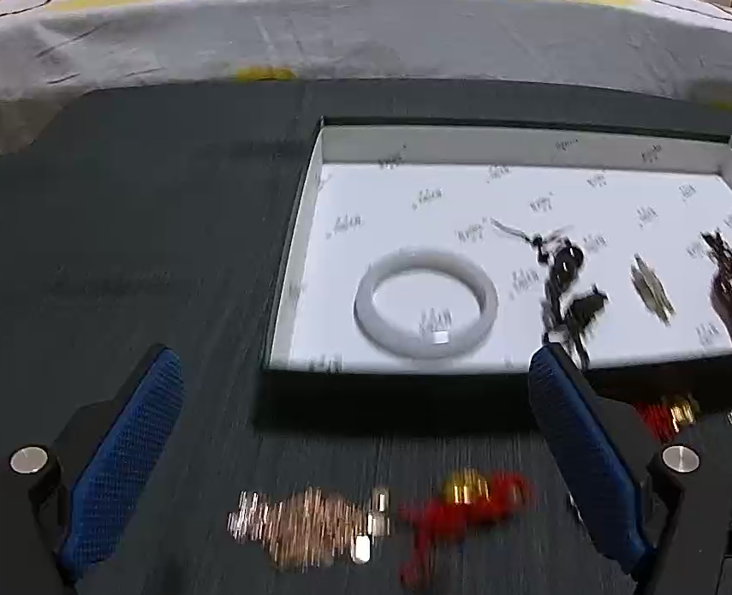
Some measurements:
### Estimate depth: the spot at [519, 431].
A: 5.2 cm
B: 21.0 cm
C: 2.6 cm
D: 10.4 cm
B: 21.0 cm

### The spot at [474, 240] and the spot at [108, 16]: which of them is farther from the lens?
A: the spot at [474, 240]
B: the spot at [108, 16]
B: the spot at [108, 16]

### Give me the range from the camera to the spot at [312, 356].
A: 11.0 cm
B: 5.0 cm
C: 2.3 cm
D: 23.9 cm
D: 23.9 cm

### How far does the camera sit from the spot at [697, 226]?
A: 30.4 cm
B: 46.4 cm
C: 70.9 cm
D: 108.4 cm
A: 30.4 cm

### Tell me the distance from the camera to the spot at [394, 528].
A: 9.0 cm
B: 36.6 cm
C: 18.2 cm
C: 18.2 cm

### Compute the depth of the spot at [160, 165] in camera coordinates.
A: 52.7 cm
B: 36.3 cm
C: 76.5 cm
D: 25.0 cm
B: 36.3 cm

